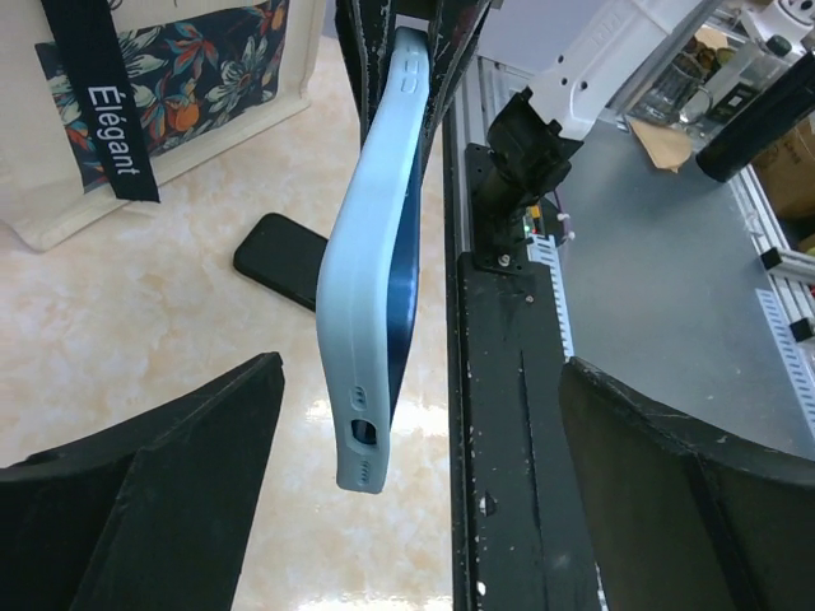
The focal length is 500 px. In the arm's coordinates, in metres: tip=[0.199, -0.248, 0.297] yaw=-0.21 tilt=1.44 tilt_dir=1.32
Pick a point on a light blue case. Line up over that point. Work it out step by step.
Light blue case: pixel (369, 270)
Going straight down, the gripper lands at: (309, 518)
Error right in the picture ≈ -0.026 m (measured in the arm's xy plane; from this camera angle, the point appears right of the landing spot)
Error up in the picture ≈ -0.012 m (measured in the arm's xy plane; from this camera angle, the point appears above the landing spot)
Picture right, in the arm's axes = (cos(yaw), sin(yaw)) = (cos(-0.21), sin(-0.21)) = (0.978, -0.208)
Picture up, in the arm's axes = (-sin(yaw), cos(yaw)) = (0.208, 0.978)
Move = error right × picture right + error up × picture up = -0.026 × (0.978, -0.208) + (-0.012) × (0.208, 0.978) = (-0.028, -0.006) m
Goal = tip + move = (0.199, -0.248) + (-0.028, -0.006) = (0.171, -0.254) m
Length of the move = √((-0.028)² + (-0.006)²) = 0.029 m
Lined up before the move (within 0.02 m)? 0.029 ≥ 0.02, so no
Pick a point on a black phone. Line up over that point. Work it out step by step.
Black phone: pixel (278, 255)
Going straight down, the gripper lands at: (309, 518)
Error right in the picture ≈ -0.058 m
Error up in the picture ≈ 0.228 m
Picture right, in the arm's axes = (cos(yaw), sin(yaw)) = (cos(-0.21), sin(-0.21)) = (0.978, -0.208)
Picture up, in the arm's axes = (-sin(yaw), cos(yaw)) = (0.208, 0.978)
Move = error right × picture right + error up × picture up = -0.058 × (0.978, -0.208) + 0.228 × (0.208, 0.978) = (-0.009, 0.235) m
Goal = tip + move = (0.199, -0.248) + (-0.009, 0.235) = (0.190, -0.013) m
Length of the move = √((-0.009)² + 0.235²) = 0.235 m
Lined up before the move (within 0.02 m)? 0.235 ≥ 0.02, so no
